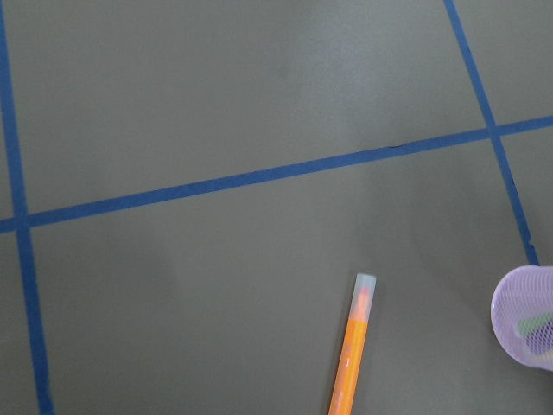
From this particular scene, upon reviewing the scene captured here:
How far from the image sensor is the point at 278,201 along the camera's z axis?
13.00 inches

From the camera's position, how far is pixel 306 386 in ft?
1.01

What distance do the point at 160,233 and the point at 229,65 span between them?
0.15m

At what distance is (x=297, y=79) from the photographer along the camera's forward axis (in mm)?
351

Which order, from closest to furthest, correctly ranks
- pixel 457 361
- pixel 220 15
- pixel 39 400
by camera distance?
pixel 39 400 → pixel 457 361 → pixel 220 15

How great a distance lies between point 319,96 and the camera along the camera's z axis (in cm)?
35.0

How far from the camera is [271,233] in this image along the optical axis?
1.066 ft

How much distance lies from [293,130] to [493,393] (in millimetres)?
273

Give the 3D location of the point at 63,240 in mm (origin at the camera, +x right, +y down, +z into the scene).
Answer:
(-161, 24, 302)

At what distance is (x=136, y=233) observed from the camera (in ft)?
1.02

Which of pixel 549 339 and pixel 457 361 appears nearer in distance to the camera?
pixel 549 339

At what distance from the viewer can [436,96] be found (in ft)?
1.20

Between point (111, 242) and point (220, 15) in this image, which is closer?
point (111, 242)

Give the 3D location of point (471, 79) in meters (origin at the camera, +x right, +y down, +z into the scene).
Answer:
(0.182, -0.122, 0.374)

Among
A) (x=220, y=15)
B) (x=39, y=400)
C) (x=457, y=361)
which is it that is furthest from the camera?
(x=220, y=15)

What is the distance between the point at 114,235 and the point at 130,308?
5.6cm

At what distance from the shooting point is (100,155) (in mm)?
317

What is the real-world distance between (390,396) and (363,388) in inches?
0.92

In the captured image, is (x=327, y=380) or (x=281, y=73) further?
(x=281, y=73)

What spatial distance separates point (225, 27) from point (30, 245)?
23.8 centimetres

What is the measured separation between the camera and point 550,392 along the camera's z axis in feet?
1.09

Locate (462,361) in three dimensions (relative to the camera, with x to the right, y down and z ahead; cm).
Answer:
(15.2, 12.5, 32.8)

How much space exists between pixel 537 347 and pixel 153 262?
297mm
